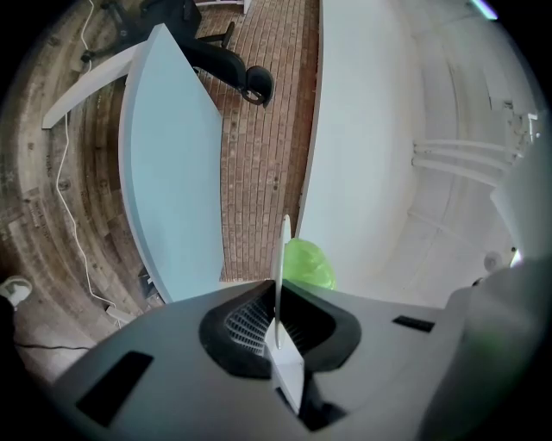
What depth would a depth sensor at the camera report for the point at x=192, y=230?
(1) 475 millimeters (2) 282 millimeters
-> 1
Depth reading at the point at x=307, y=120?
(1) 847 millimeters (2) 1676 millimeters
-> 1
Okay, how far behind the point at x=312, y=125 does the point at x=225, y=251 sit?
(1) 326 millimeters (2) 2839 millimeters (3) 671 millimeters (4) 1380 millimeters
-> 1
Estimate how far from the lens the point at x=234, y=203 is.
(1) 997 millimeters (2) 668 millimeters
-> 1
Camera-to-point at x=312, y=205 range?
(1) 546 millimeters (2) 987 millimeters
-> 2
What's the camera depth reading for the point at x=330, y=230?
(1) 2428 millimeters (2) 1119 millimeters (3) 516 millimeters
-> 2
